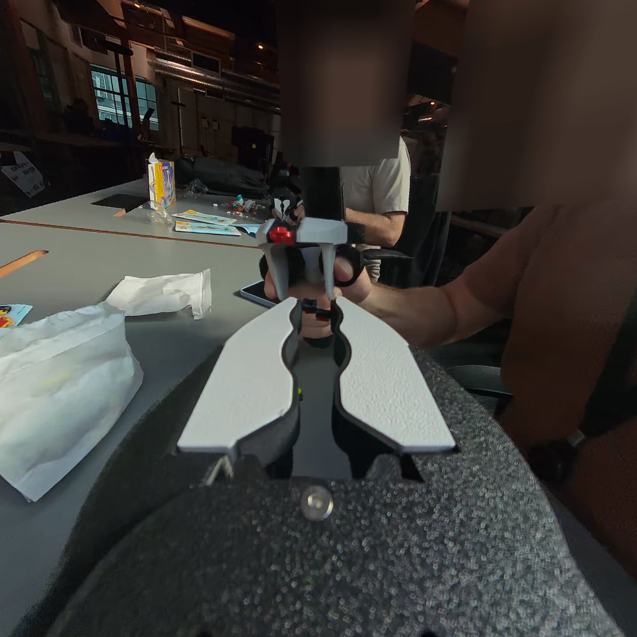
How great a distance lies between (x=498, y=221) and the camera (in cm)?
288.6

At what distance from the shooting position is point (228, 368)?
0.279ft

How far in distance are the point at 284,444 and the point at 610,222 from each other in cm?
34.2

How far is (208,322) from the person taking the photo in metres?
0.370

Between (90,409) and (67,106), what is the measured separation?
6174 millimetres

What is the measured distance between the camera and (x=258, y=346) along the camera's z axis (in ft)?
0.310

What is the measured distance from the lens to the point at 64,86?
167.14 inches

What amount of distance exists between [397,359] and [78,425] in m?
0.223

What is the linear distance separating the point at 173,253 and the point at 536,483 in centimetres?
65.4

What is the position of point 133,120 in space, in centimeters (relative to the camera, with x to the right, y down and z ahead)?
(-345.2, -370.0, 498.8)

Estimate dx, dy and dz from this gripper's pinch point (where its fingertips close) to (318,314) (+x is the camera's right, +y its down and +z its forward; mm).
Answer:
(0, 7, 9)

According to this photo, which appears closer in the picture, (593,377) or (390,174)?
(593,377)

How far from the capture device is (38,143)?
296.0cm

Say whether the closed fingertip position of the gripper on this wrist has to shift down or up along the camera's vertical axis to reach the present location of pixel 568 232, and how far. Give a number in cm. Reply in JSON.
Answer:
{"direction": "up", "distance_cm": 8.1}

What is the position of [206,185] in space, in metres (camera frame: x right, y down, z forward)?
(-0.578, -0.686, 1.380)

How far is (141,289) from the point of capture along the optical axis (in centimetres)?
40.7

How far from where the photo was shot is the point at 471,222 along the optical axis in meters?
2.476

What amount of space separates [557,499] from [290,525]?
29.6 cm

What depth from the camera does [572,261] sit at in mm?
265

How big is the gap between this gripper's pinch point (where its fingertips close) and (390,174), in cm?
99.9

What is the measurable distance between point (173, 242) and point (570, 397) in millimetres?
749

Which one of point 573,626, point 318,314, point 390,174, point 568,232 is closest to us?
point 573,626

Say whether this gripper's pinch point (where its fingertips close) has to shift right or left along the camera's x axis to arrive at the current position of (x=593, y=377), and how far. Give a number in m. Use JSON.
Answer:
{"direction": "right", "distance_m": 0.245}

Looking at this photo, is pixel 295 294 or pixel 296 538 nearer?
pixel 296 538

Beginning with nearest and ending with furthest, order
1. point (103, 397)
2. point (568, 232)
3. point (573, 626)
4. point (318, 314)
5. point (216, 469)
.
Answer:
1. point (573, 626)
2. point (216, 469)
3. point (318, 314)
4. point (103, 397)
5. point (568, 232)

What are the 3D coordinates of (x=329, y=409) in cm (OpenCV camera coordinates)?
(1.2, 9.3, 27.1)

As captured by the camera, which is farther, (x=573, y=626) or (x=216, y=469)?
(x=216, y=469)
